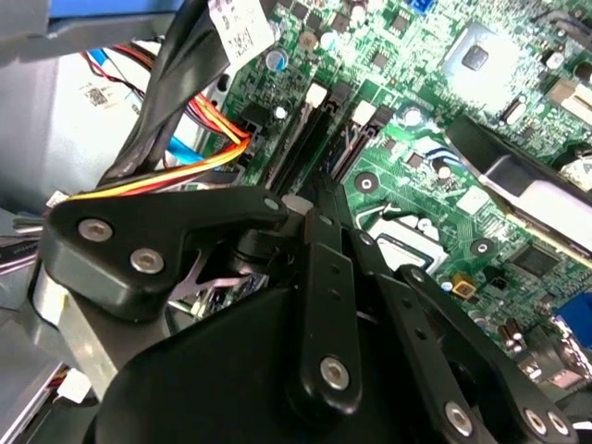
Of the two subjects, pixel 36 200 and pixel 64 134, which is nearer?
pixel 64 134

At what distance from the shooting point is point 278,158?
172mm

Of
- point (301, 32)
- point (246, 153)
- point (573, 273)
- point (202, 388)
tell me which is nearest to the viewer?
point (202, 388)

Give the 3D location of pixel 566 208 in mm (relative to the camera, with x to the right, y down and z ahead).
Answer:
(81, -3, 108)

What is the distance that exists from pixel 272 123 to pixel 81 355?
0.13 m

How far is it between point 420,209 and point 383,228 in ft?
0.07

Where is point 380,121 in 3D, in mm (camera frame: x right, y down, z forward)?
(35, -40, 150)

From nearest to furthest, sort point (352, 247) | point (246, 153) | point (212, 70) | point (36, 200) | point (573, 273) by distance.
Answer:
point (212, 70)
point (352, 247)
point (246, 153)
point (573, 273)
point (36, 200)

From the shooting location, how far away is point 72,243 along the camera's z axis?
69mm

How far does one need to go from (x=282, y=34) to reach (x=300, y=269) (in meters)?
0.11

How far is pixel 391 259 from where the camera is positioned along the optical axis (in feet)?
0.66

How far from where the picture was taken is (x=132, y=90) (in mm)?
134

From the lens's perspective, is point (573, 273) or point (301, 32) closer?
point (301, 32)

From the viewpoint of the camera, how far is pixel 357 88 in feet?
0.53

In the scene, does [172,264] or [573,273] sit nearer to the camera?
[172,264]

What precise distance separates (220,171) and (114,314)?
9.2 cm

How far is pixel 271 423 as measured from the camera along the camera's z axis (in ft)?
0.19

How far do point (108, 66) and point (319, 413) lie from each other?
0.430ft

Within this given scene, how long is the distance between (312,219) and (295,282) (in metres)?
0.03

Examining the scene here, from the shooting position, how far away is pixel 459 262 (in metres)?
0.20

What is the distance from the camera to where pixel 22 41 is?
0.206 feet

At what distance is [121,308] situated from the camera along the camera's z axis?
70 mm

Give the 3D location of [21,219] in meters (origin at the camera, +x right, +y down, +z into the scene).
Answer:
(-0.112, 0.000, 0.149)
